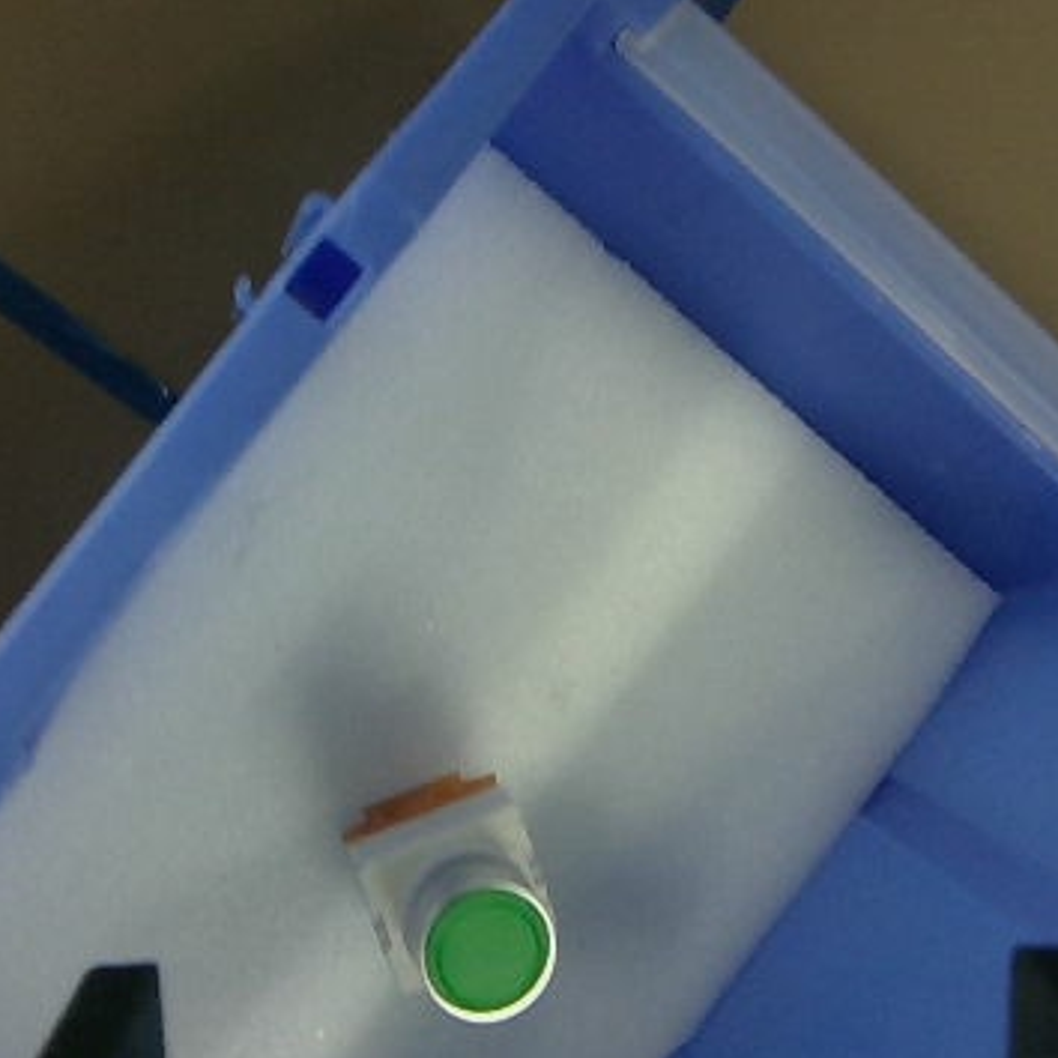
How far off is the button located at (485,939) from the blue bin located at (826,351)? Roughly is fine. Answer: About 16 centimeters, straight-line.
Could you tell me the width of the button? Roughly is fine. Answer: Best guess: 3 centimeters.
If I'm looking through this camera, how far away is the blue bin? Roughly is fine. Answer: 33 centimeters, roughly.
